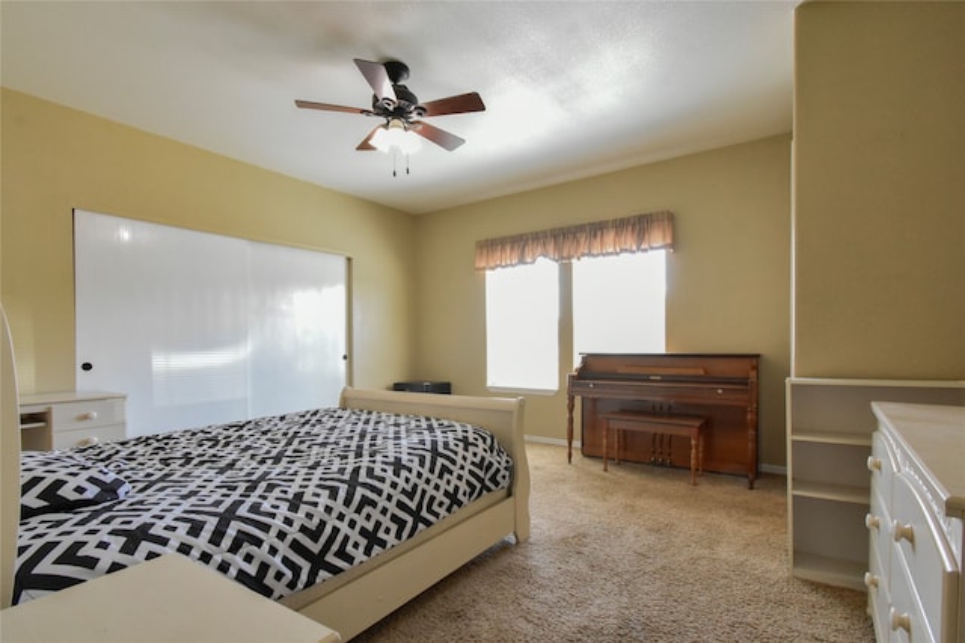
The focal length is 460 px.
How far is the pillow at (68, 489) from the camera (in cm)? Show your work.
Endpoints: (20, 485), (131, 486)
Real size ≈ 30.8 cm
Apparent size = √((131 - 20)² + (486 - 485)²) = 111 px
Depth = focal length × real size / apparent size = 460 × 30.8 / 111 = 127.6 cm
